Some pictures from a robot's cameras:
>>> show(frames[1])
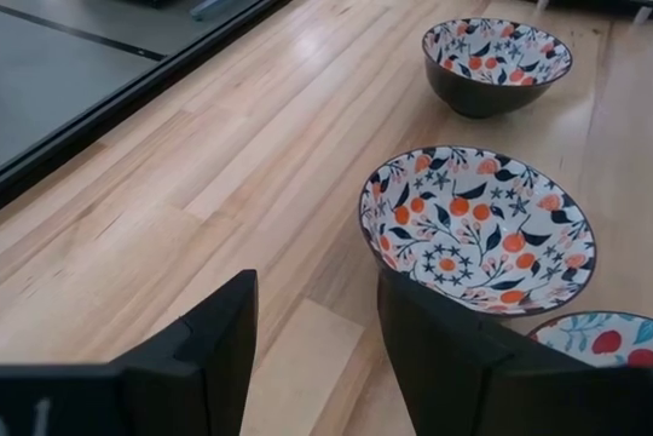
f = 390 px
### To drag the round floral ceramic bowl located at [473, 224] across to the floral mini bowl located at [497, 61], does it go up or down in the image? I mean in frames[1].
Up

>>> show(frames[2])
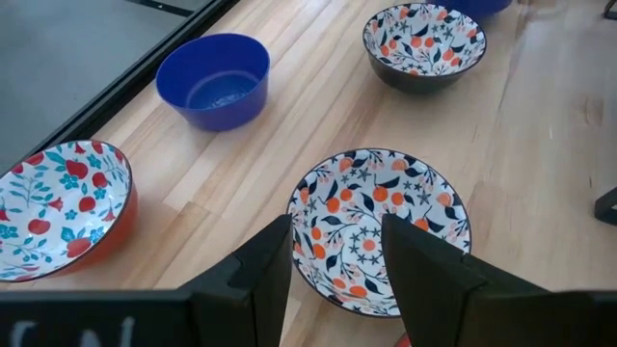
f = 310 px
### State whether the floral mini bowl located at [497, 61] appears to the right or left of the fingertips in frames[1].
Right

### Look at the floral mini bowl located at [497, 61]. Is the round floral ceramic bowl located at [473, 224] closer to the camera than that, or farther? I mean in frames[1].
Closer

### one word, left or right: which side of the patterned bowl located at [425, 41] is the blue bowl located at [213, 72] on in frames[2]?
Left

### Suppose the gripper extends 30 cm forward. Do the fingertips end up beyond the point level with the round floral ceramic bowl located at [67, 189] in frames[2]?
Yes

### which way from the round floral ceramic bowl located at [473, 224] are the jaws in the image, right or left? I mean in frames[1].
Left

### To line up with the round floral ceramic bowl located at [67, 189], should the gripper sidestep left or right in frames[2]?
Left

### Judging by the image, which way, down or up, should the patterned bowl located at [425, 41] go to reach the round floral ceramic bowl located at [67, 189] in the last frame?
Down

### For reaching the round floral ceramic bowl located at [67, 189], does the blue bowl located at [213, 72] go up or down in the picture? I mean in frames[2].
Down

